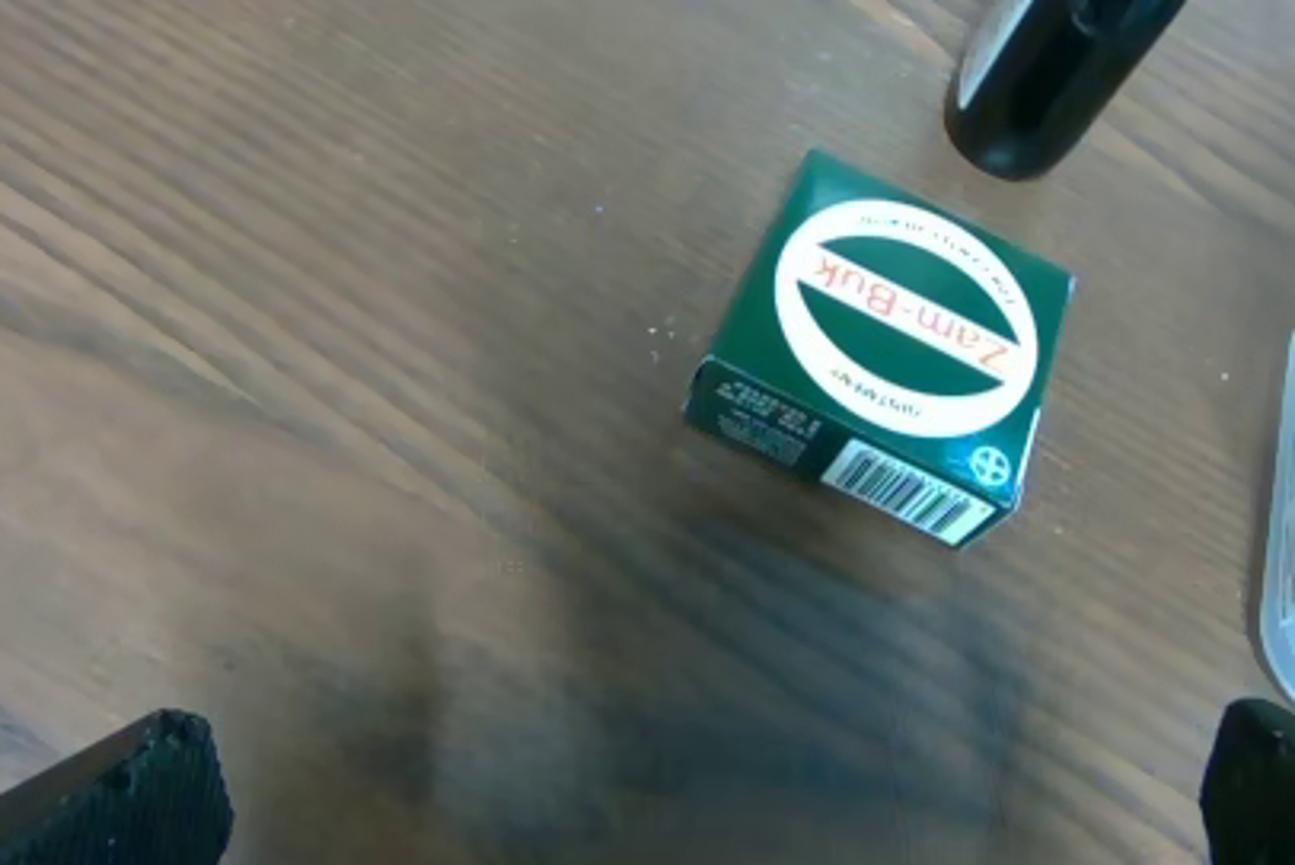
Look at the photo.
> Could you tell me the width of the green square box (meters)? Round it.
About 0.06 m
